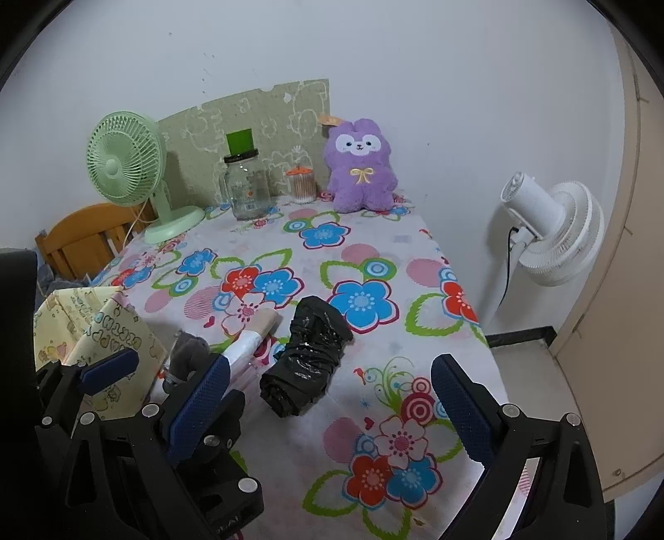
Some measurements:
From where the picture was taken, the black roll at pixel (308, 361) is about 8 in away.
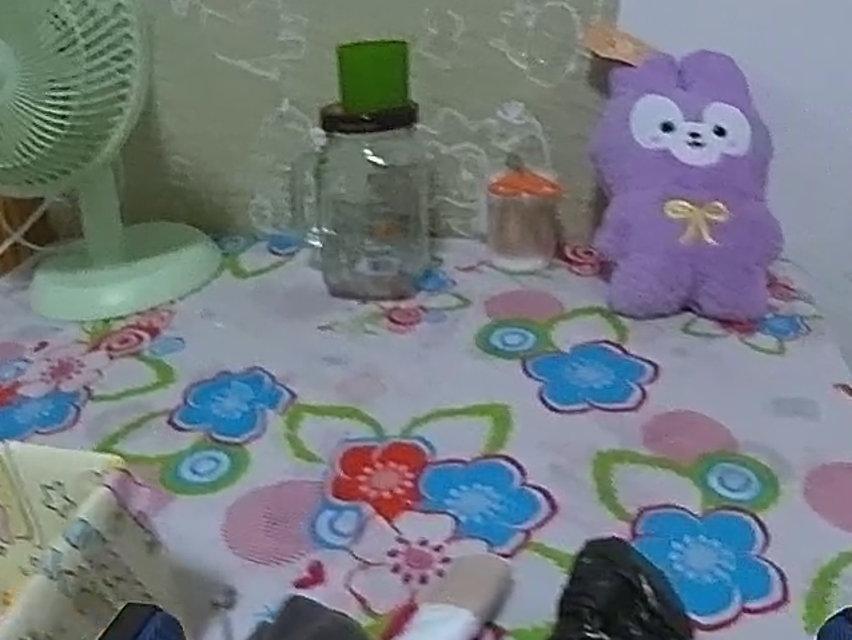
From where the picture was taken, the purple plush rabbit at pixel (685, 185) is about 22 in away.
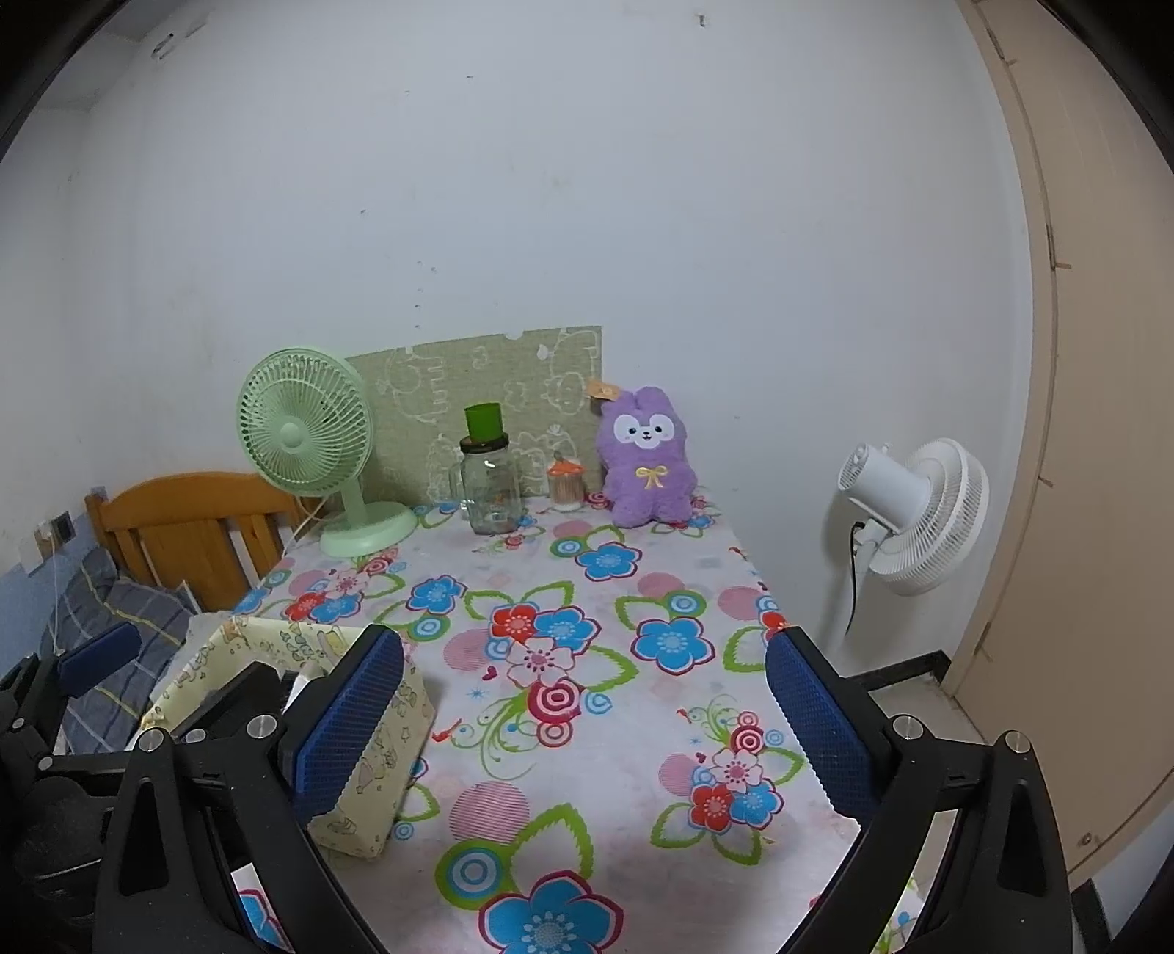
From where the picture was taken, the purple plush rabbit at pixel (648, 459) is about 25 in away.
